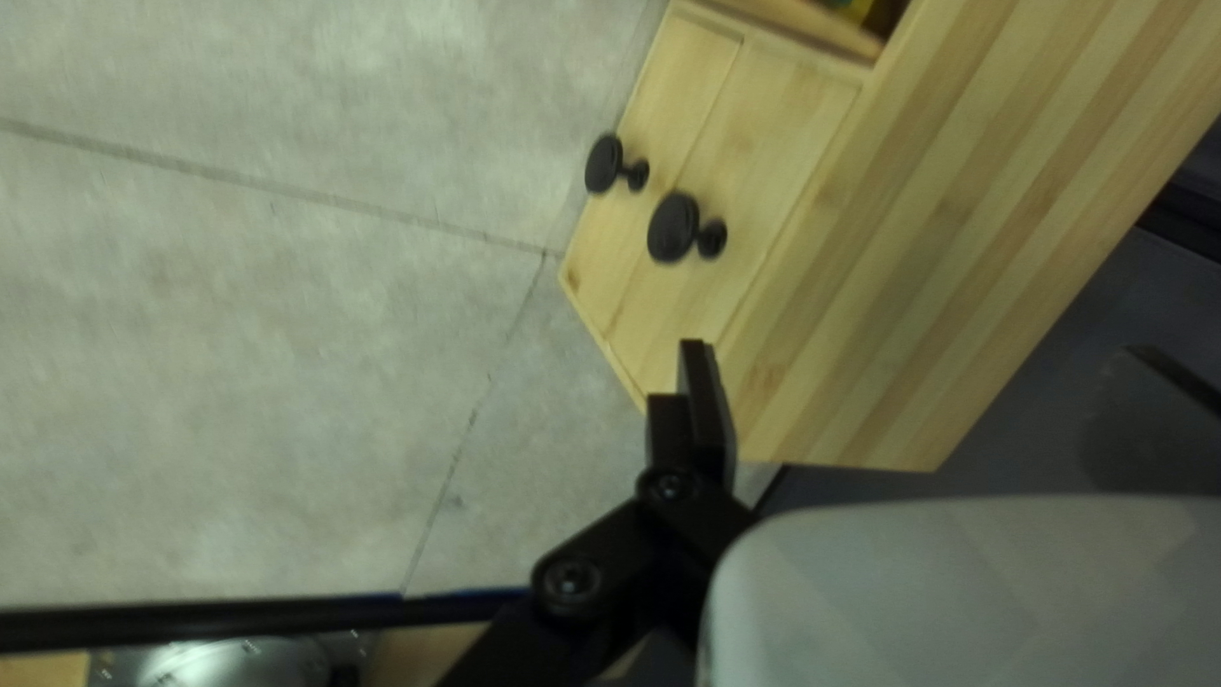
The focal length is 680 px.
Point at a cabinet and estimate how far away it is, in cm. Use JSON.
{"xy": [966, 217], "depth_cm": 27.2}
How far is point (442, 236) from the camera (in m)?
0.372
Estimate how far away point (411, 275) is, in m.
0.378
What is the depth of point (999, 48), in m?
0.231
